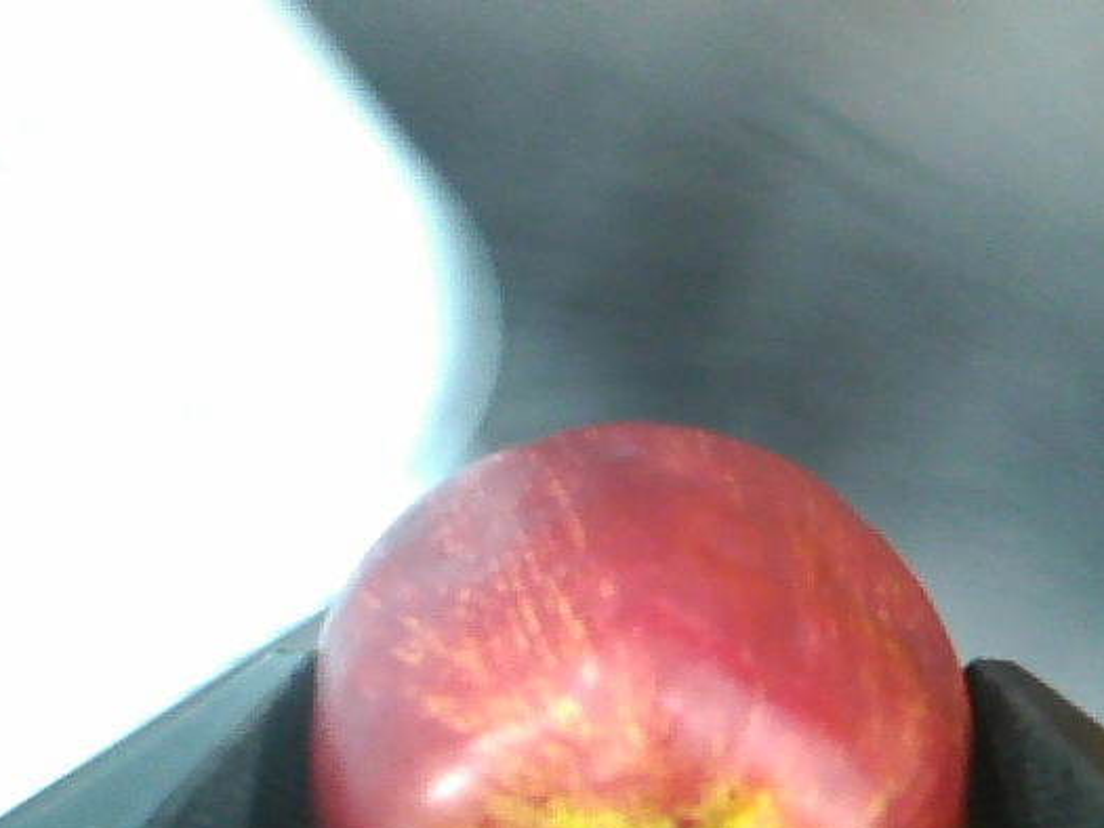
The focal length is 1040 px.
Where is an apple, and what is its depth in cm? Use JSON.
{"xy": [642, 698], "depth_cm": 9.0}
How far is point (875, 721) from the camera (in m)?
0.097
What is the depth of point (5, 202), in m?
0.238
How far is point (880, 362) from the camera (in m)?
0.292
